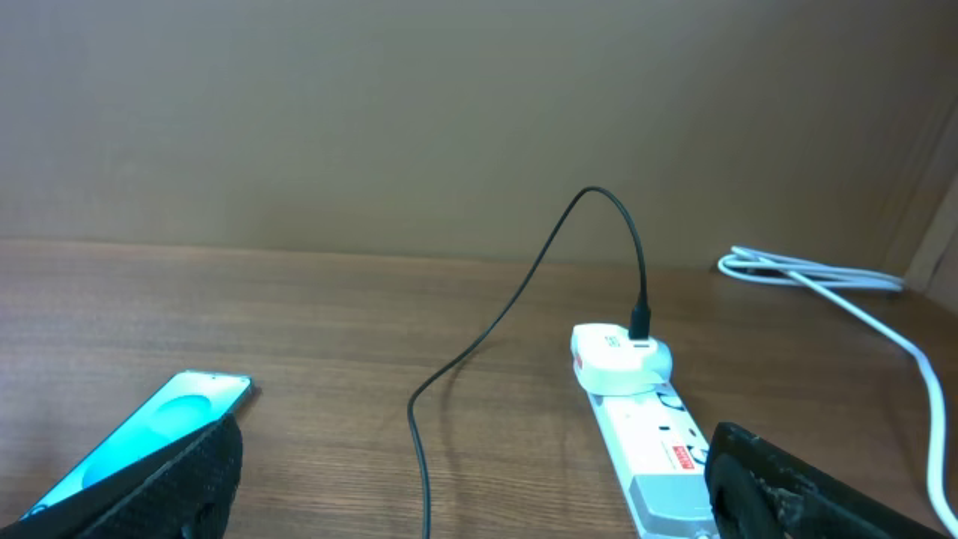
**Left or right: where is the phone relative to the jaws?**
Left.

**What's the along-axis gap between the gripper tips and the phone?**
Approximately 22.4 cm.

